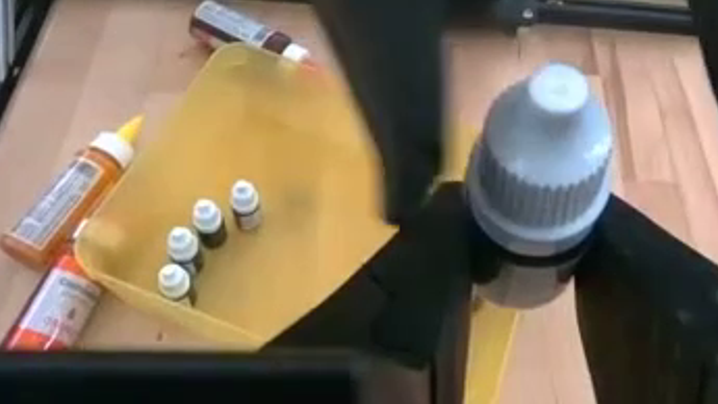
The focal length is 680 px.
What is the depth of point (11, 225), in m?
0.450
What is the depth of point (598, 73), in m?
0.607
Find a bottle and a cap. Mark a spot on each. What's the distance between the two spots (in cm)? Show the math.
Bottle: pixel (30, 242), depth ~ 41.0 cm
Cap: pixel (173, 280), depth ~ 40.5 cm
Difference across the image ~ 9.3 cm
Depth difference = 41.0 - 40.5 = 0.5 cm
Straight-line distance = sqrt(difference across the image**2 + depth difference**2) = sqrt(9.3**2 + 0.5**2) = 9.3 cm
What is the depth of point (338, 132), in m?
0.519
